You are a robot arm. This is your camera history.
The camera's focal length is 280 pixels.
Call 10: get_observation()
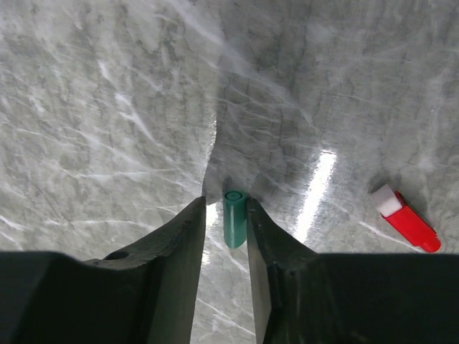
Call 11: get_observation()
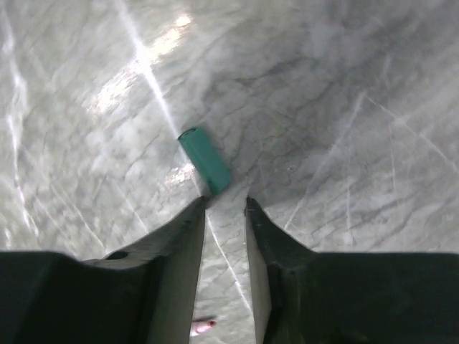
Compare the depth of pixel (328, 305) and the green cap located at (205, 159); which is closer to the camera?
pixel (328, 305)
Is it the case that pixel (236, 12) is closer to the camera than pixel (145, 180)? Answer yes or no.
Yes
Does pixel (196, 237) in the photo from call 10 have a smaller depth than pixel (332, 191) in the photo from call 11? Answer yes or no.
Yes
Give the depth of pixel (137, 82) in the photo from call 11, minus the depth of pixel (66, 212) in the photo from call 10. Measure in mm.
-56
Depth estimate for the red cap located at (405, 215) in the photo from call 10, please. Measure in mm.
125
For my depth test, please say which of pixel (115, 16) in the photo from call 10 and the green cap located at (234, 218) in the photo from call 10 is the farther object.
green cap located at (234, 218) in the photo from call 10
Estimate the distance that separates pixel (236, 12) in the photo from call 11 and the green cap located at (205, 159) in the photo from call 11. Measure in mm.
63
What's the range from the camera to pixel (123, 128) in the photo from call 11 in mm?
132
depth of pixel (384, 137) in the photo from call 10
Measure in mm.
122
